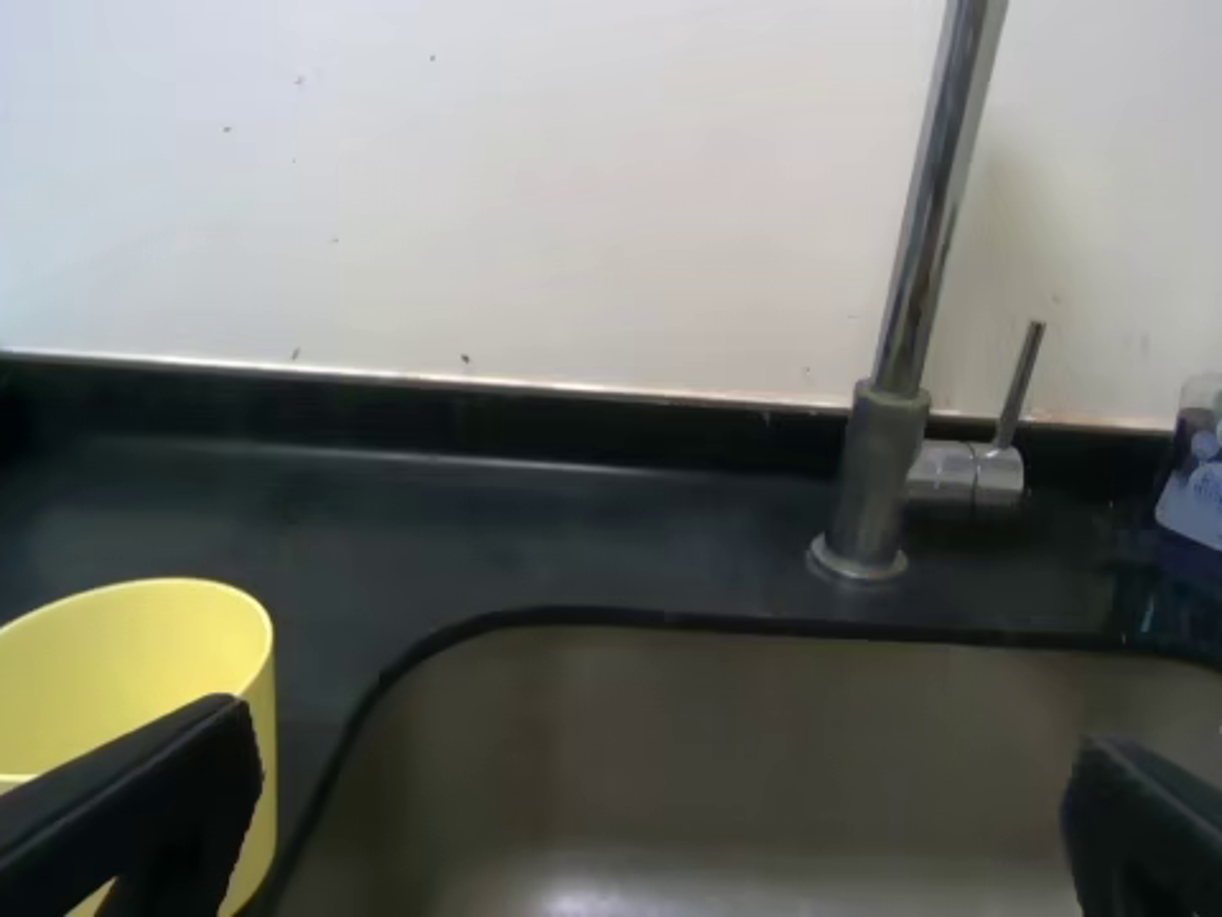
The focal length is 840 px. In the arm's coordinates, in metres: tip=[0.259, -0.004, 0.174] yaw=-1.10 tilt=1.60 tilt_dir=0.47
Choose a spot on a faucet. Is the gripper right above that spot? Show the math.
Faucet: pixel (933, 281)
Spot straight below the gripper: below the image
Gap right in the image ≈ 0.115 m
Gap up in the image ≈ 0.292 m
Image right, in the arm's axes = (cos(yaw), sin(yaw)) = (cos(-1.10), sin(-1.10)) = (0.454, -0.891)
Image up, in the arm's axes = (-sin(yaw), cos(yaw)) = (0.891, 0.454)
Move = gap right × image right + gap up × image up = 0.115 × (0.454, -0.891) + 0.292 × (0.891, 0.454) = (0.312, 0.030) m
Goal = tip + move = (0.259, -0.004) + (0.312, 0.030) = (0.571, 0.026) m
Distance to move = √(0.312² + 0.030²) = 0.313 m
Lined up (within 0.02 m)? 0.313 ≥ 0.02, so no
